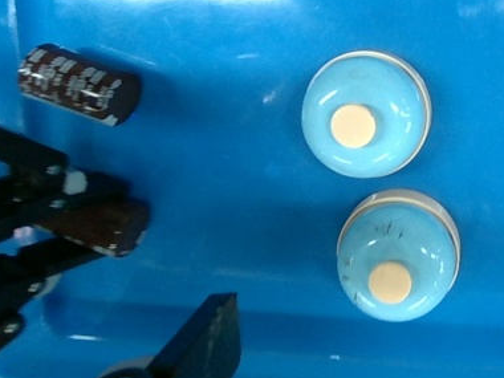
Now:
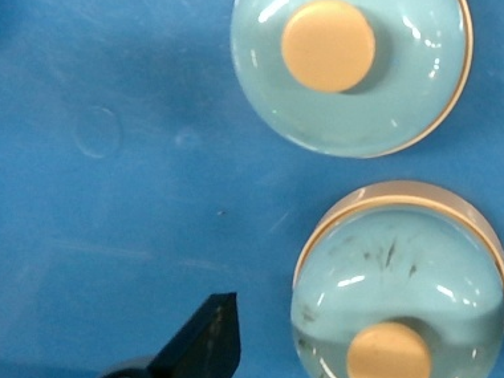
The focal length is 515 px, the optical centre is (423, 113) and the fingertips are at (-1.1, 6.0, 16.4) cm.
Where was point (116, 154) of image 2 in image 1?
[232, 180]
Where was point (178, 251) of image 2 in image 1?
[268, 234]
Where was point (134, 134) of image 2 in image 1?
[242, 168]
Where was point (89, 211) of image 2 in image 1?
[217, 213]
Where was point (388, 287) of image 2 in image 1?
[388, 245]
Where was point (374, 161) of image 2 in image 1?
[380, 178]
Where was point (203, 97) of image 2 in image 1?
[281, 146]
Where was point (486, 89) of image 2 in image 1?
[440, 135]
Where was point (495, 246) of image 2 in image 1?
[448, 222]
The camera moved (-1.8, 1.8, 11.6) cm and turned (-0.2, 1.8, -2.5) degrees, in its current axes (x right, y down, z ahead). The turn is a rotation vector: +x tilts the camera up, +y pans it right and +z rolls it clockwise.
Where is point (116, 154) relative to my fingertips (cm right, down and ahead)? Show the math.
In image 1: (232, 180)
Lens distortion: small
Without the rotation = (232, 180) rotated by (0.2, -1.8, 2.5) degrees = (211, 170)
Disparity in x = 211 - 116 = 95 px
Pixels from centre = 211 - 423 = -212 px
Depth = (focal length * move right - pixels from centre * move ahead) / disparity = (515 * (-1.8) - (-212) * 11.6) / 95 = (-927 - (-2459.2)) / 95 = 1532.2 / 95 = 16.1 cm
Right of the camera = (x - centre x) * depth / focal length = (116 - 423) * 16.1 / 515 = -9.6 cm
Down from the camera = (y - centre y) * depth / focal length = (154 - 113) * 16.1 / 515 = 1.3 cm
Offset = (right, down, depth) - fingertips = (-9.6, 1.3, 16.1) - (-1.1, 6.0, 16.4) = (-8.5, -4.7, -0.3) cm
Would closing now pinch that exact spot? no
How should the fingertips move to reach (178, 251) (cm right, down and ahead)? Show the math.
In image 1: (268, 234)
Lens distortion: small
Without the rotation = (268, 234) rotated by (0.2, -1.8, 2.5) degrees = (245, 226)
Disparity in x = 245 - 178 = 67 px
Pixels from centre = 245 - 423 = -178 px
Depth = (focal length * move right - pixels from centre * move ahead) / disparity = (515 * (-1.8) - (-178) * 11.6) / 67 = (-927 - (-2064.8)) / 67 = 1137.8 / 67 = 17.0 cm
Right of the camera = (x - centre x) * depth / focal length = (178 - 423) * 17.0 / 515 = -8.1 cm
Down from the camera = (y - centre y) * depth / focal length = (251 - 113) * 17.0 / 515 = 4.6 cm
Offset = (right, down, depth) - fingertips = (-8.1, 4.6, 17.0) - (-1.1, 6.0, 16.4) = (-7.0, -1.4, 0.6) cm
Would closing now pinch that exact spot? no
